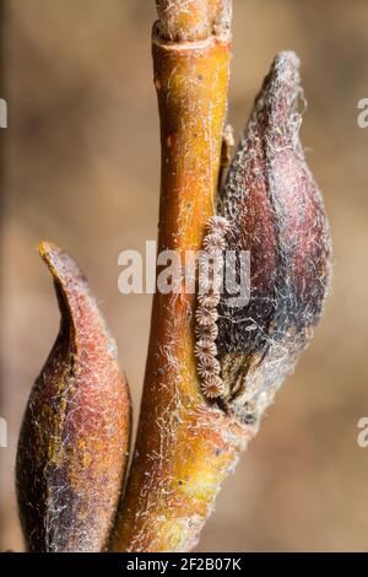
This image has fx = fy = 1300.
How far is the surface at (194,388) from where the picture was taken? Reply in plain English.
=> The surface at (194,388) appears at a camera distance of 0.037m.
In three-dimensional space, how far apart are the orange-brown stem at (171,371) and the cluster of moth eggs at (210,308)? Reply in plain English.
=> Going straight from the orange-brown stem at (171,371) to the cluster of moth eggs at (210,308) covers 0.002m.
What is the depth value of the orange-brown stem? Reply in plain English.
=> The estimated depth of the orange-brown stem from the camera is 0.036m.
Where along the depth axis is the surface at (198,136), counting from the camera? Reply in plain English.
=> The surface at (198,136) lies at roughly 0.035m from the camera.
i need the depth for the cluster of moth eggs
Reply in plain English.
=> The range from the camera to the cluster of moth eggs is 0.036m.
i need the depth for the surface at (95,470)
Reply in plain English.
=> The camera depth at the surface at (95,470) is 0.037m.
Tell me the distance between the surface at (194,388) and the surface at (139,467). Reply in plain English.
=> Going straight from the surface at (194,388) to the surface at (139,467) covers 0.003m.
